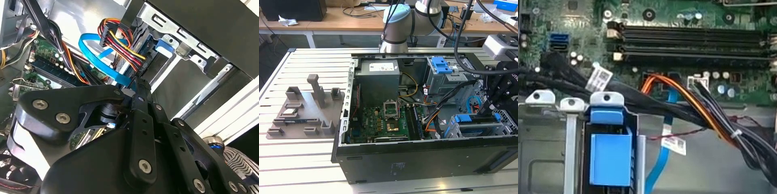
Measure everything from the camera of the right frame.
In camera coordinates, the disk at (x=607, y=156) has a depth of 0.178 m.
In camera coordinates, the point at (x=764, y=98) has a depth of 0.347 m.
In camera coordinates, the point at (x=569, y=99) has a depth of 0.179 m.
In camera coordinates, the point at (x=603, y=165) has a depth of 0.178 m.
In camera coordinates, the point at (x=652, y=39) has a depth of 0.327 m.
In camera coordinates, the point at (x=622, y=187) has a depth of 0.182 m.
